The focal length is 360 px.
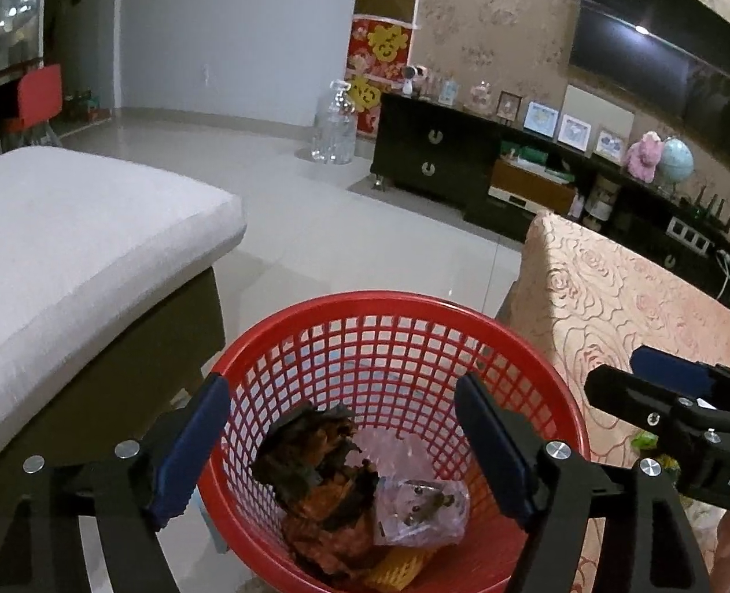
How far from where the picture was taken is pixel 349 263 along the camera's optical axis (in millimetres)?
1105

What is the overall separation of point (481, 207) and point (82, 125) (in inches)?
141.59

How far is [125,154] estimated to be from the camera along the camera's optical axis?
5.621 ft

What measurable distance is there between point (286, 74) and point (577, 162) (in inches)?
66.82

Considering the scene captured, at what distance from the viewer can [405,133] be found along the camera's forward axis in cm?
134.1

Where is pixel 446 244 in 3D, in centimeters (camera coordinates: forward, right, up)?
(128.1, 30.1, 18.8)

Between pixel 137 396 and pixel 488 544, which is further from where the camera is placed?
pixel 137 396

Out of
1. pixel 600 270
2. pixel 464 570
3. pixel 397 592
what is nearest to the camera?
pixel 464 570

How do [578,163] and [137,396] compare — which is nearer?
[137,396]

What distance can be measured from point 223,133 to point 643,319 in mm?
2397

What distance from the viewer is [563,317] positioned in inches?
14.39

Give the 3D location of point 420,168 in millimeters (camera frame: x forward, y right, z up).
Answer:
(1405, 236, 528)

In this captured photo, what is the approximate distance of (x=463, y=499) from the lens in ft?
0.75

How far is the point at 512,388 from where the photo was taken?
22.4 centimetres

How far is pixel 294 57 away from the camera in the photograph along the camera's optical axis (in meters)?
1.76

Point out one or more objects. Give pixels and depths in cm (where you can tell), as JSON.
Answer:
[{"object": "large water bottle", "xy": [335, 129]}, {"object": "clear cat-print bag", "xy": [421, 507]}, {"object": "red mesh basket", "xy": [398, 314]}, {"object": "dark crumpled wrapper", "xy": [323, 458], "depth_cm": 20.5}, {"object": "yellow foam net", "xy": [398, 574]}, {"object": "white-cushioned sofa", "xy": [22, 262]}]

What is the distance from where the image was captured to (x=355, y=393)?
28.1 cm

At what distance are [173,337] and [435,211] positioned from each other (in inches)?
49.13
